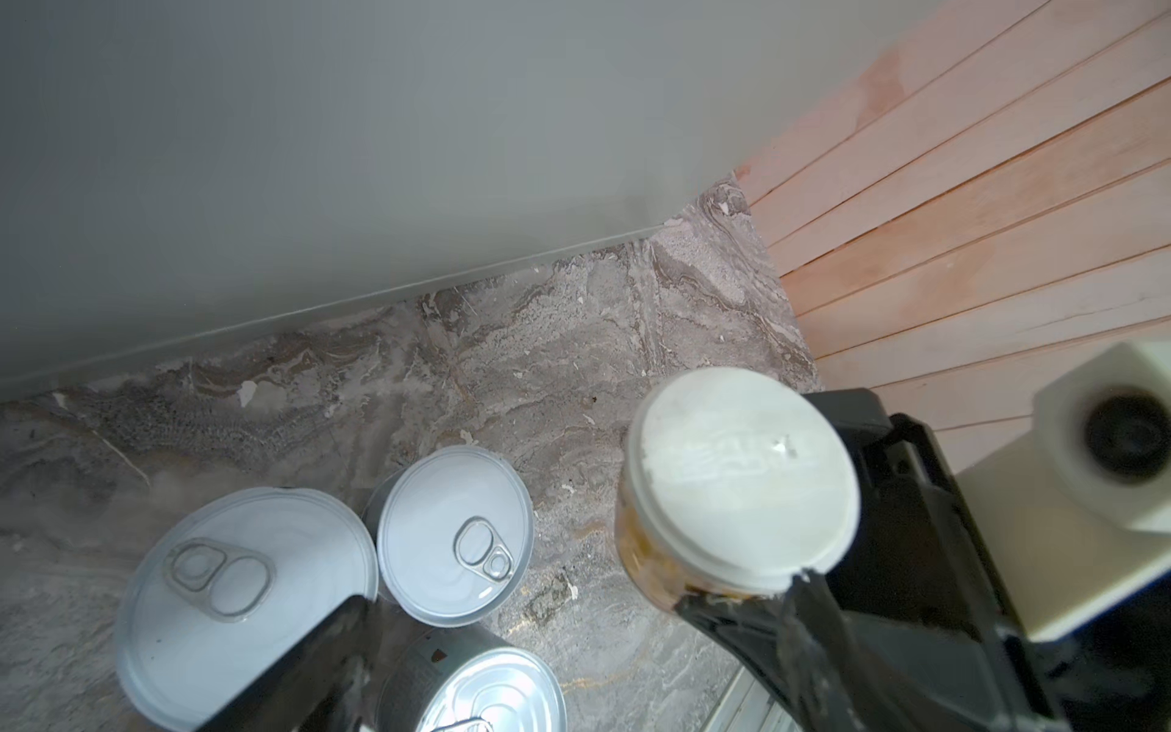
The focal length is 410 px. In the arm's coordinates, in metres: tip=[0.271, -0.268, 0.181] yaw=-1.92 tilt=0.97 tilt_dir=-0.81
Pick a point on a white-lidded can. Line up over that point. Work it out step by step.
White-lidded can: at (453, 537)
Where the gripper would land: (428, 581)
Error right in the picture ≈ 0.010 m
Error up in the picture ≈ 0.017 m
Picture right, in the arm's axes = (cos(yaw), sin(yaw)) = (cos(-1.92), sin(-1.92)) = (-0.342, -0.940)
Picture up, in the arm's axes = (-sin(yaw), cos(yaw)) = (0.940, -0.342)
Move = error right × picture right + error up × picture up = 0.010 × (-0.342, -0.940) + 0.017 × (0.940, -0.342) = (0.013, -0.015) m
New position = tip + move = (0.271, -0.268) + (0.013, -0.015) = (0.284, -0.283) m
Length of the move = √(0.013² + (-0.015)²) = 0.01985 m
Lined up to begin with (within 0.02 m)? 0.01985 < 0.02, so yes
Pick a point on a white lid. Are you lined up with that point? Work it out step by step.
White lid: at (738, 459)
Where the gripper would land: (428, 581)
Error right in the picture ≈ 0.049 m
Error up in the picture ≈ 0.036 m
Picture right, in the arm's axes = (cos(yaw), sin(yaw)) = (cos(-1.92), sin(-1.92)) = (-0.342, -0.940)
Picture up, in the arm's axes = (-sin(yaw), cos(yaw)) = (0.940, -0.342)
Move = error right × picture right + error up × picture up = 0.049 × (-0.342, -0.940) + 0.036 × (0.940, -0.342) = (0.017, -0.058) m
New position = tip + move = (0.271, -0.268) + (0.017, -0.058) = (0.288, -0.326) m
Length of the move = √(0.017² + (-0.058)²) = 0.060 m
Lined up (within 0.02 m)? 0.060 ≥ 0.02, so no
